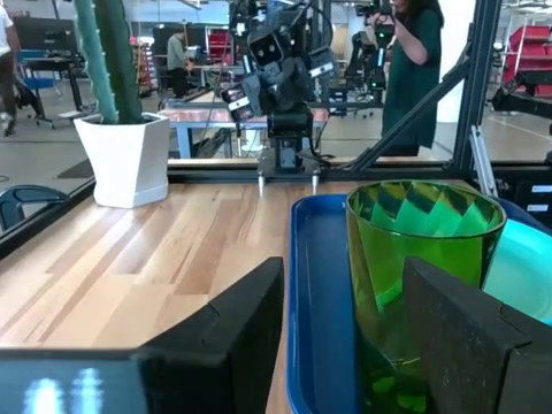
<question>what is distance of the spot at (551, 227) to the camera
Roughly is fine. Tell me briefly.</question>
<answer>30 inches from the camera.</answer>
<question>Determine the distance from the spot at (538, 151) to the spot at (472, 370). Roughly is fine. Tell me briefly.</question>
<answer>Approximately 155 inches.</answer>
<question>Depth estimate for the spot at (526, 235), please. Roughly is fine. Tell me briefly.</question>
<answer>I'd estimate 17 inches.</answer>
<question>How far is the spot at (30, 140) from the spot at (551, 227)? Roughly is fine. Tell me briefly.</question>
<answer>approx 200 inches</answer>
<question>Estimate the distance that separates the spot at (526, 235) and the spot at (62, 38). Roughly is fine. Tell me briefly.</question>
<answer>It's about 209 inches.</answer>
